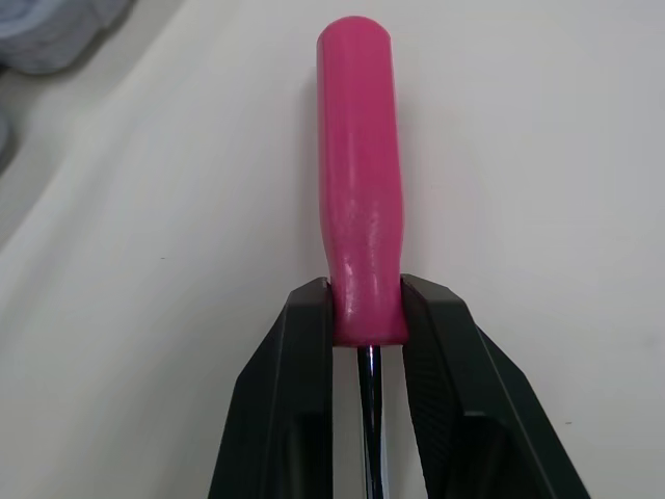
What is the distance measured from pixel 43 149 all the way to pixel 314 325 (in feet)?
0.338

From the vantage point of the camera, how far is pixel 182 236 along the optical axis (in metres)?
0.113

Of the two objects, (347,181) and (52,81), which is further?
(52,81)

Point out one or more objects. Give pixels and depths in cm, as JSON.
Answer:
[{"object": "handle", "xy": [357, 209], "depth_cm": 9.5}]

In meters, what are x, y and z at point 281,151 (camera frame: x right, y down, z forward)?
(-0.016, -0.030, 0.121)

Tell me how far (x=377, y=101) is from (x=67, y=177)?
90 millimetres

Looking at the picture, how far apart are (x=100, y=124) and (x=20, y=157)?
24mm

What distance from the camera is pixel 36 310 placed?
4.20 inches

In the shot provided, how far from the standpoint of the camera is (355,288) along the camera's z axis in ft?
0.297

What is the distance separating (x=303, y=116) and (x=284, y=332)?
0.077 meters

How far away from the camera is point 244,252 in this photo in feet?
0.366

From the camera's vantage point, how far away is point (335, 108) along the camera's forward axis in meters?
0.103

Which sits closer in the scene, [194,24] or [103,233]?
[103,233]

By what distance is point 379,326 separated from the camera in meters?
0.088

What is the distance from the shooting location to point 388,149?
0.100 metres

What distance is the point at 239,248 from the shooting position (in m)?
0.112

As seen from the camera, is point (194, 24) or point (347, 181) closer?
point (347, 181)

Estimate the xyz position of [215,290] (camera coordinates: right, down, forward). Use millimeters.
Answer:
(-31, 10, 109)
